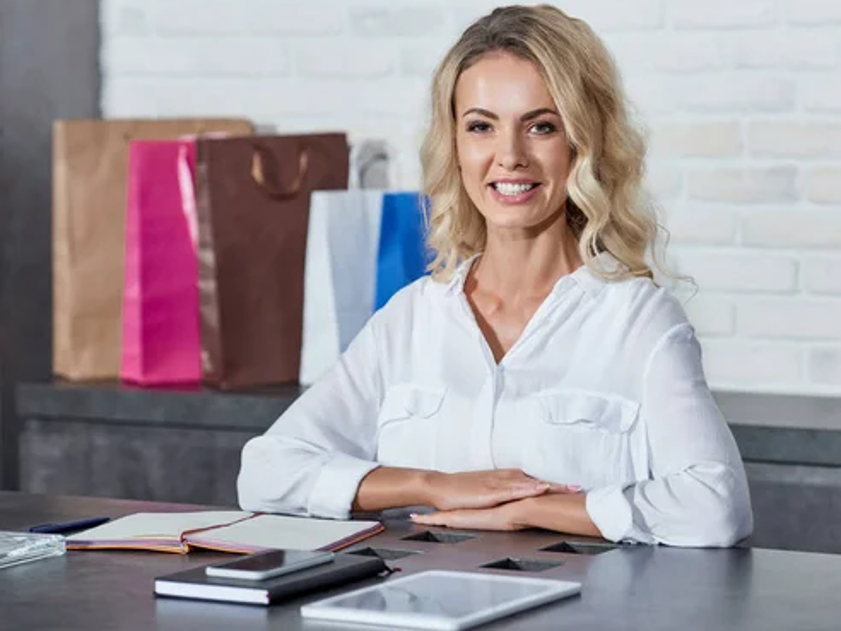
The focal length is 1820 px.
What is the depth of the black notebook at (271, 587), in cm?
191.6
